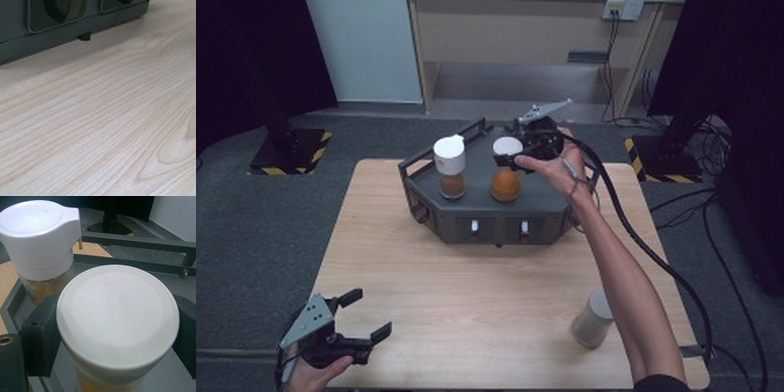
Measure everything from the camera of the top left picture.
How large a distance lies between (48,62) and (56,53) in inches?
1.02

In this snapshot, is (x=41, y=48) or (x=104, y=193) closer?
(x=104, y=193)

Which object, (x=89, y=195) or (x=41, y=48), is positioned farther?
(x=41, y=48)

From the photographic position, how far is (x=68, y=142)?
0.960 ft

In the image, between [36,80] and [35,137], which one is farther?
[36,80]

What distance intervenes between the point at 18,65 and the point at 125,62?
13.7 cm

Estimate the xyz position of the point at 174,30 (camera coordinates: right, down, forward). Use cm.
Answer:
(12.2, -10.9, 53.7)

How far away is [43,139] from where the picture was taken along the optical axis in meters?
0.290

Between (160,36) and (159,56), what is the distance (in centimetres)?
6.7

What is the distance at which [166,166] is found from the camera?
286mm

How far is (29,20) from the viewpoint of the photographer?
14.32 inches

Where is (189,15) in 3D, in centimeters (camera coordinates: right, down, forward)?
(16.5, -15.0, 60.6)

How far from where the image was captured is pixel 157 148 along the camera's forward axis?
0.303 meters

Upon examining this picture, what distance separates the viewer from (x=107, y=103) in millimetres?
350

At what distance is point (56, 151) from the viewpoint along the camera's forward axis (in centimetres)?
28.1

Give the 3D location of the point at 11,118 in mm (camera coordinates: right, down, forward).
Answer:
(-83, 19, 307)

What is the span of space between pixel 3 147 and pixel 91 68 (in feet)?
0.541

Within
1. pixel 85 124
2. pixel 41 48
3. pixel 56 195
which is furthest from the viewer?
pixel 41 48

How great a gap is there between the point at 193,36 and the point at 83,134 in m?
0.309

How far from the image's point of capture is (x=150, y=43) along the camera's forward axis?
485 millimetres

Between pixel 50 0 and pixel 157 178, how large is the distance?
0.227 metres

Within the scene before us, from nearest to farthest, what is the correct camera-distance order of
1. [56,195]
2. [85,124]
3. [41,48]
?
[56,195] → [85,124] → [41,48]

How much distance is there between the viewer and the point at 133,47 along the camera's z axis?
46.5 cm
